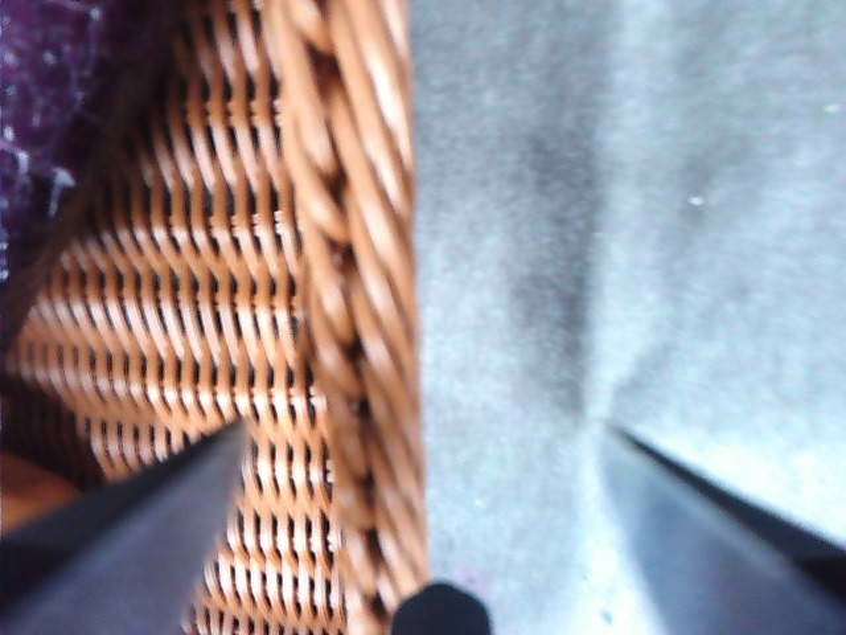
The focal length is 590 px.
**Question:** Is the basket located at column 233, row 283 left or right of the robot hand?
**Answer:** left

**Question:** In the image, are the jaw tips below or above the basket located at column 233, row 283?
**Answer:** below

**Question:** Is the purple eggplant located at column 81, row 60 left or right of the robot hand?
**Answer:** left

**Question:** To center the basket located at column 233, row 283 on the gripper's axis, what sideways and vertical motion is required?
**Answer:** left by 52mm, up by 24mm

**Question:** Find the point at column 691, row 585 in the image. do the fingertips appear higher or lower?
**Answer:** higher

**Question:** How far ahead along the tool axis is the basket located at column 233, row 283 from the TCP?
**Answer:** roughly 32mm

